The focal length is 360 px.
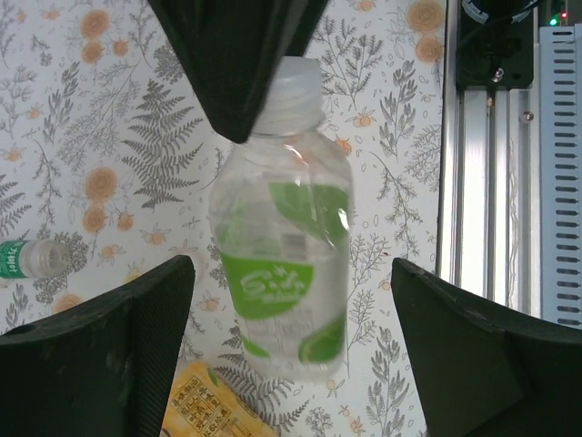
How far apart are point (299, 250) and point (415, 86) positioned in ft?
1.026

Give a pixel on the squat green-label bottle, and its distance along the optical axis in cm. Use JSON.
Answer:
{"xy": [283, 264], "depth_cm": 13.7}

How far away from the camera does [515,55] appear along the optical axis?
0.354 m

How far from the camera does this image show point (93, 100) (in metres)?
0.432

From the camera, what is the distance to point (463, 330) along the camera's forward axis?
0.089m

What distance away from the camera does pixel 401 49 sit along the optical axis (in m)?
0.383

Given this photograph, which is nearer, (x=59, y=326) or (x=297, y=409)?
(x=59, y=326)

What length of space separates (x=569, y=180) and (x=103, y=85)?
0.520 metres

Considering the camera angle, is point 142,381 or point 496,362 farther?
point 142,381

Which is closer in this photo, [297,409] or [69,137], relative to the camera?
[297,409]

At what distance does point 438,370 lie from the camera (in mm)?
105

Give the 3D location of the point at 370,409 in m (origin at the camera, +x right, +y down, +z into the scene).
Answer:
(0.077, 0.175, 0.327)

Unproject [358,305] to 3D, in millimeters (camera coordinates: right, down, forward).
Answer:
(69, 83, 344)

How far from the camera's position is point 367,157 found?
0.368 meters

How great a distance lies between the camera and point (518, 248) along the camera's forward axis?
1.087 ft

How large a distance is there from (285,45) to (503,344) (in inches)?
3.55

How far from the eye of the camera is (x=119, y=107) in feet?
1.393

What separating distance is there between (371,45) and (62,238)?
1.351ft
